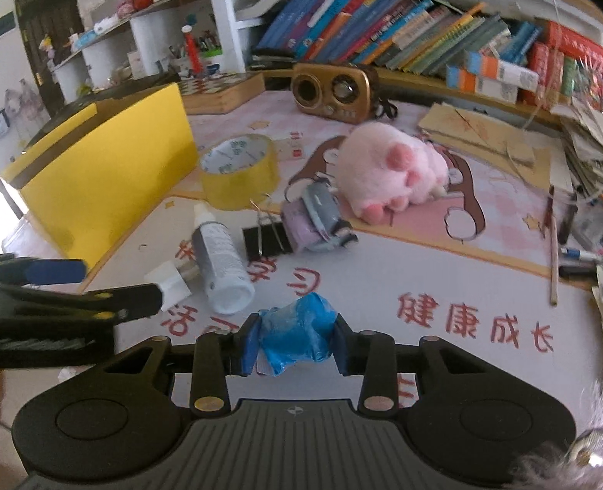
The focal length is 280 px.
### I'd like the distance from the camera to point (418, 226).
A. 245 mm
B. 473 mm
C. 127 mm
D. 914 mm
A

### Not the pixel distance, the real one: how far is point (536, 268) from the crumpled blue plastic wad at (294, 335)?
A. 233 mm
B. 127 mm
A

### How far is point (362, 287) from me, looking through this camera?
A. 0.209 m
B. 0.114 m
A

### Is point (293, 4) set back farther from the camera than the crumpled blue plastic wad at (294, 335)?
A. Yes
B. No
A

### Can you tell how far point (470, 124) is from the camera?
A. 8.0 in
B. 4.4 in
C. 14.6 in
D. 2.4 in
C

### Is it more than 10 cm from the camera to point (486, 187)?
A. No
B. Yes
B

